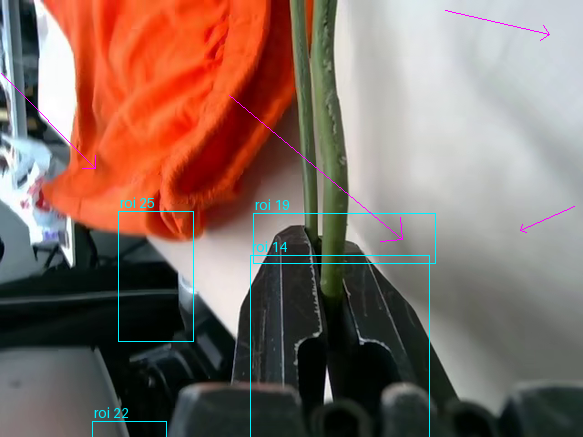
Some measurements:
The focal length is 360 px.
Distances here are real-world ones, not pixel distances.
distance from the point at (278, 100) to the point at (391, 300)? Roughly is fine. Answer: 3 inches
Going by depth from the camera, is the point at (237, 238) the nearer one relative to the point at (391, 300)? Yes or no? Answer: No
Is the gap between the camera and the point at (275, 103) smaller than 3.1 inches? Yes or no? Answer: No
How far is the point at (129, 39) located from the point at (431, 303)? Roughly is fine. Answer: 8 inches
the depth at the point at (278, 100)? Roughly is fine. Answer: 5 inches
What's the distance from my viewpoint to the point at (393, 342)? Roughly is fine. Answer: 2 inches
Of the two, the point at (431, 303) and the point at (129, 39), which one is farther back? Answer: The point at (129, 39)
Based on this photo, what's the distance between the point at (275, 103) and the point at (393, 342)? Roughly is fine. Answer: 4 inches
